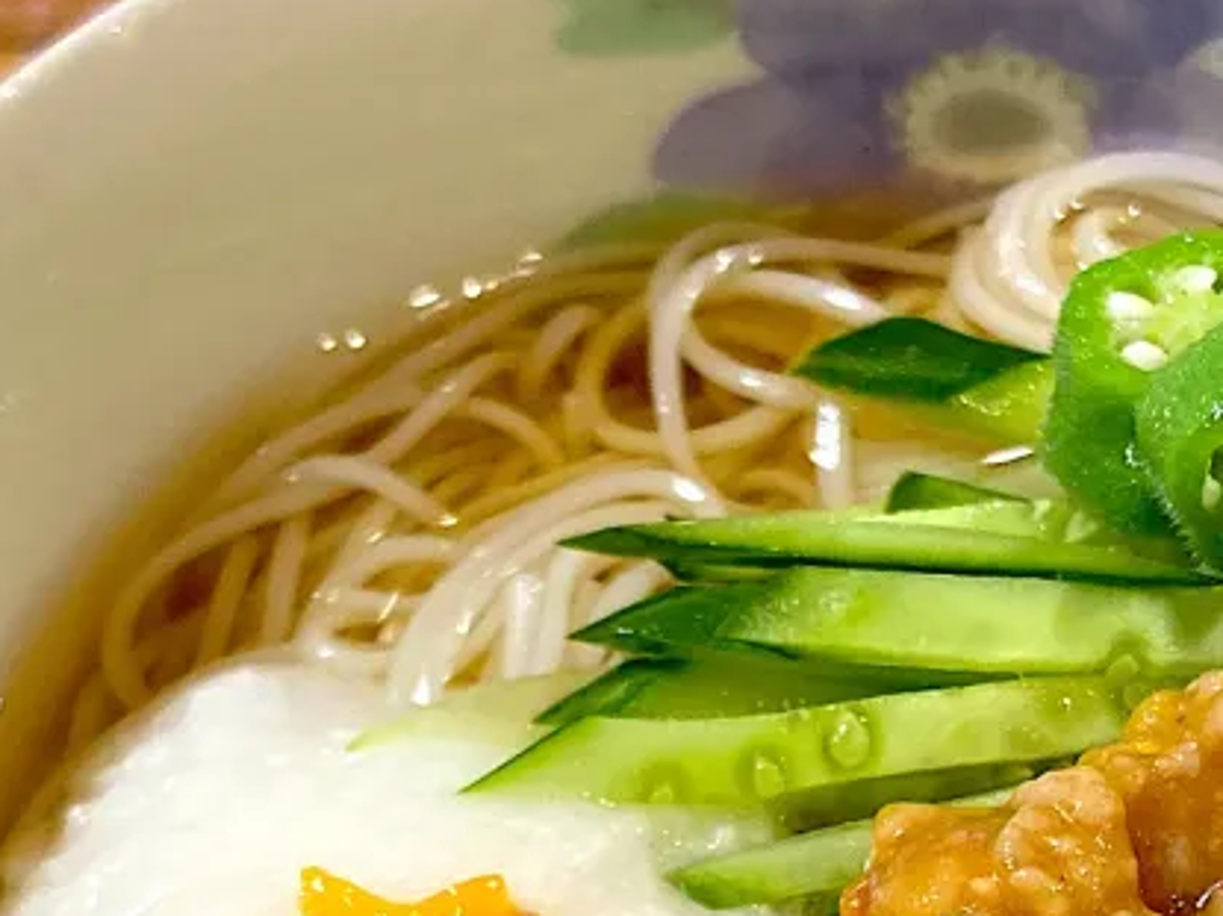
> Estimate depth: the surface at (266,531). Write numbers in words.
two hundred ninety-nine millimetres
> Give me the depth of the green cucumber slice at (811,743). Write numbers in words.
two hundred sixty-five millimetres
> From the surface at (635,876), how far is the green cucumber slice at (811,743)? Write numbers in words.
fifteen millimetres
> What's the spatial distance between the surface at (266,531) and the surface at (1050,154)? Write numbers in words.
sixty-eight millimetres
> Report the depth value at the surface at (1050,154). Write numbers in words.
three hundred one millimetres
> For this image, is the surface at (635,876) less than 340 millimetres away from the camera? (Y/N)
Y
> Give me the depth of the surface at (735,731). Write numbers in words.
two hundred sixty-eight millimetres
